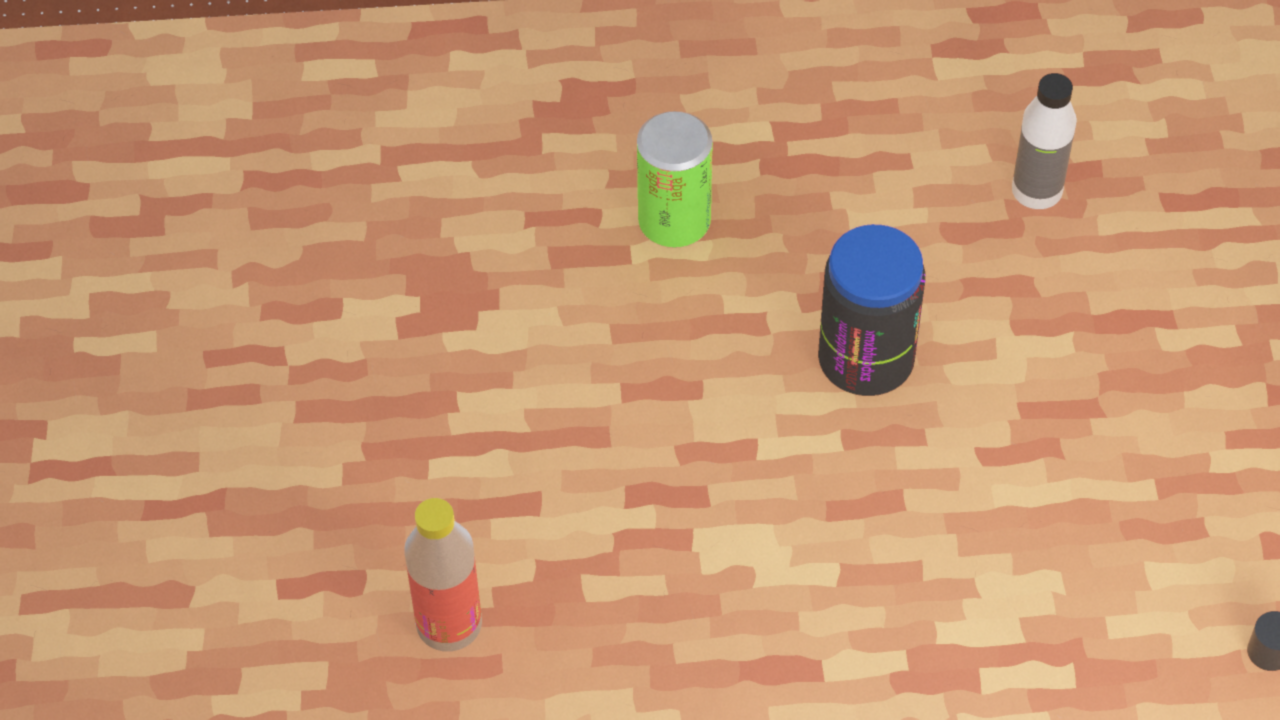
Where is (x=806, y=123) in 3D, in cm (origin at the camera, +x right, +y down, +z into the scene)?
(15.5, -22.0, 260.8)

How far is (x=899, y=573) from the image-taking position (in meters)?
2.342

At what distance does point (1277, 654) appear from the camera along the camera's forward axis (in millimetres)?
2264

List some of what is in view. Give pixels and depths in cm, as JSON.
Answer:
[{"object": "bottle", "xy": [442, 578], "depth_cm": 220.3}]

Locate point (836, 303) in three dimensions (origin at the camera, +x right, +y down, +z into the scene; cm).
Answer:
(16.4, -4.7, 234.4)

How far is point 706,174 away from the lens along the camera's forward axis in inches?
96.85

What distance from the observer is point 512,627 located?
2317mm

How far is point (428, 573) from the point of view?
2.201 meters

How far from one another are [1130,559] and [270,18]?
972mm

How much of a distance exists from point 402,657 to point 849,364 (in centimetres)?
45.6

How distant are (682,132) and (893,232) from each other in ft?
0.722

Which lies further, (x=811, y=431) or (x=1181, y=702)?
(x=811, y=431)

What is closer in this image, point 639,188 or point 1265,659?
point 1265,659

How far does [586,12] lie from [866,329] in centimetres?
51.6

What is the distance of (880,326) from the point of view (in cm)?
234.4

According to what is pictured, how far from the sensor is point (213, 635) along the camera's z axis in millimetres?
2315

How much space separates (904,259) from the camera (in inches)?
92.04
